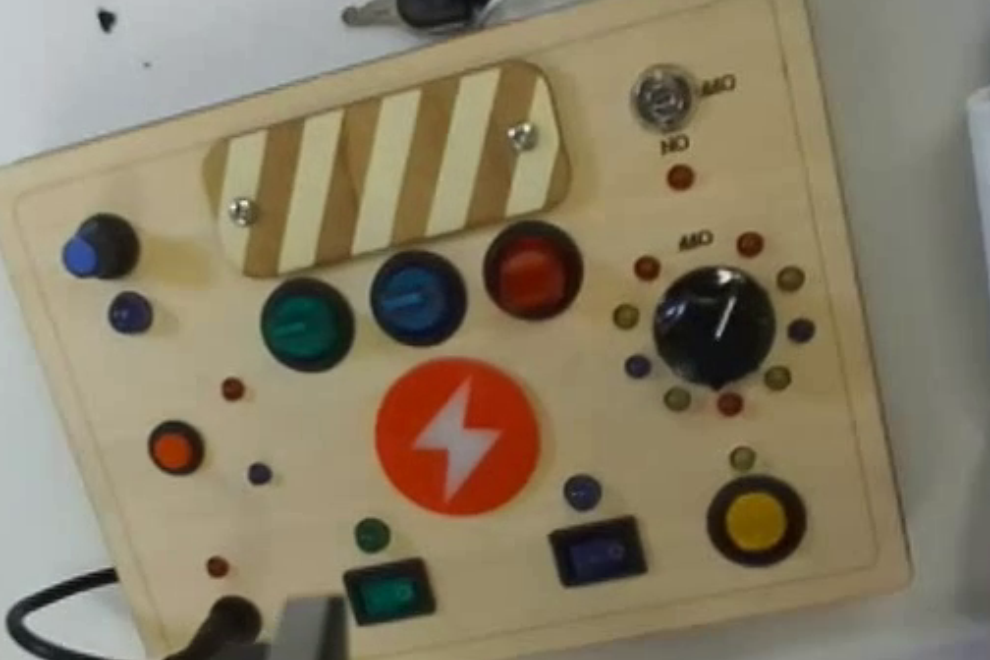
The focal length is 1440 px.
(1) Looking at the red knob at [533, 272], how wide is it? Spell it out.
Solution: Two centimetres
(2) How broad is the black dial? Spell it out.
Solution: Three centimetres
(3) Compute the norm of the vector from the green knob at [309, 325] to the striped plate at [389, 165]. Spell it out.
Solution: Four centimetres
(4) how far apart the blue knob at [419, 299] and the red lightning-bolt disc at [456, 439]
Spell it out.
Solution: Four centimetres
